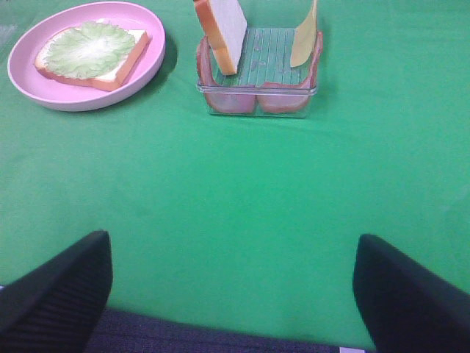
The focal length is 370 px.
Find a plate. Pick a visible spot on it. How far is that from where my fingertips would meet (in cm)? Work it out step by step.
Where the fingertips would meet: pixel (235, 259), depth: about 12.0 cm
Plate: pixel (53, 95), depth: about 47.5 cm
Ahead = object depth - fingertip depth = 47.5 - 12.0 = 35.5 cm
Right of the fingertips: about -23.4 cm
Down from the fingertips: about -11.9 cm
Distance = sqrt(ahead^2 + right^2 + down^2) = sqrt(35.5^2 + (-23.4)^2 + (-11.9)^2) = 44.2 cm
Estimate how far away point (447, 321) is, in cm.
7.5
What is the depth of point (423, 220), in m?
0.345
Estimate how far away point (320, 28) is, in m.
0.519
